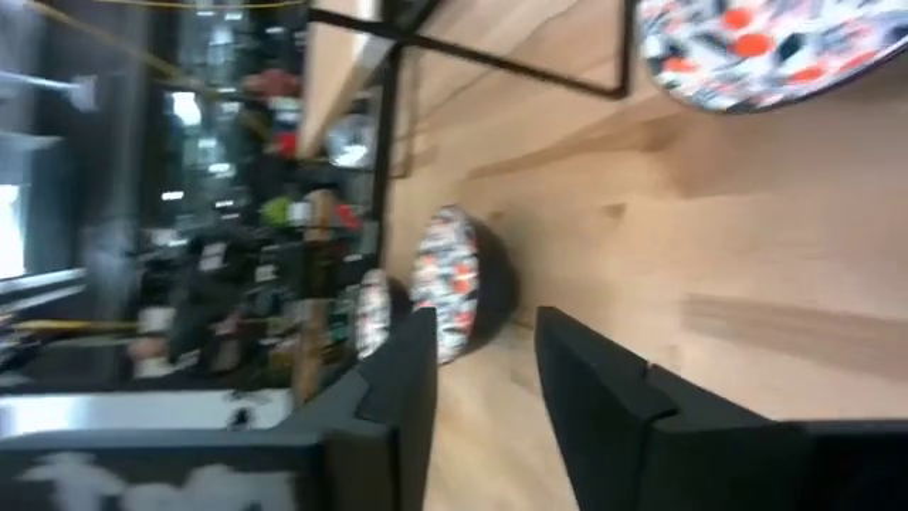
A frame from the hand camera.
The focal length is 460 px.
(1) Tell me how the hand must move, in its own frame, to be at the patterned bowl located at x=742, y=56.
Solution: right: 9.9 centimeters, up: 6.6 centimeters, forward: 9.2 centimeters
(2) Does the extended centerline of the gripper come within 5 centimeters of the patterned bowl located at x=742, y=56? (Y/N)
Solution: N
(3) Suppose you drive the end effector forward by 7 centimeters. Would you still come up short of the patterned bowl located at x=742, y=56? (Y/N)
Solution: Y
